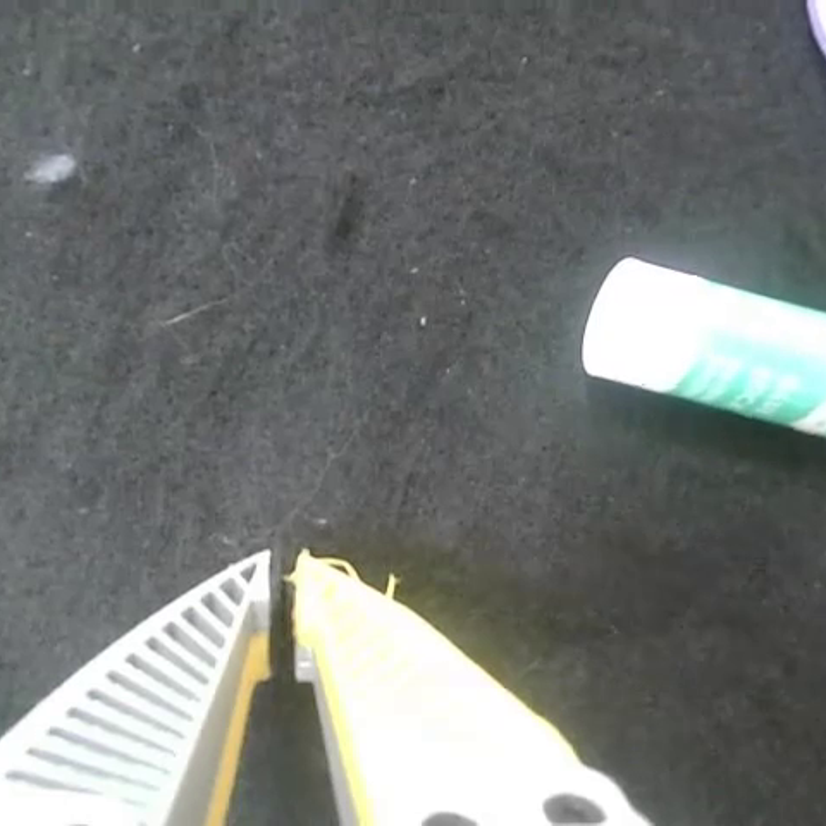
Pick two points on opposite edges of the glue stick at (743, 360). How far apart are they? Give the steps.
True span ~ 2.1 cm
Opposite edges: (730, 412), (761, 297)
Span in the image = sqrt((761 - 730)**2 + (412 - 297)**2) = 119 px
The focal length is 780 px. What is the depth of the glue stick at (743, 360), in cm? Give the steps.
Depth = focal length * true span / span in the image = 780 * 2.1 / 119 = 13.8 cm
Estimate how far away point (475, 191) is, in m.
0.16
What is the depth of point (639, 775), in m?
0.15
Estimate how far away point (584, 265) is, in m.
0.16
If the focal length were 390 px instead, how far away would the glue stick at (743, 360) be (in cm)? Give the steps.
Depth = focal length * true span / span in the image = 390 * 2.1 / 119 = 6.9 cm
